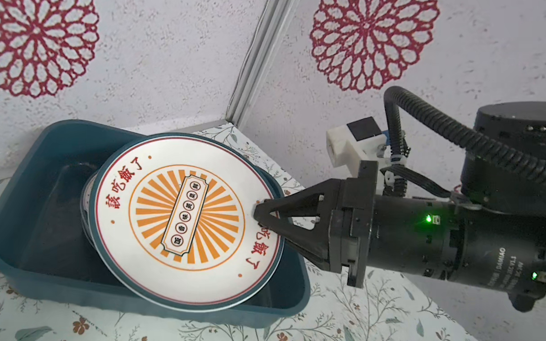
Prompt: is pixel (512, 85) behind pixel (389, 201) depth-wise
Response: yep

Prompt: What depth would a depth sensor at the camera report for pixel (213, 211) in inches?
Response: 11.4

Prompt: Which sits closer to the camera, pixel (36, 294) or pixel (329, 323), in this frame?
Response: pixel (36, 294)

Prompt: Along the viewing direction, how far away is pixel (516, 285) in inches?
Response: 9.2

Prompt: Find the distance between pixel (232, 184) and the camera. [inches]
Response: 12.5

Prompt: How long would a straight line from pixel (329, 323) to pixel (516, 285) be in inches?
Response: 10.0

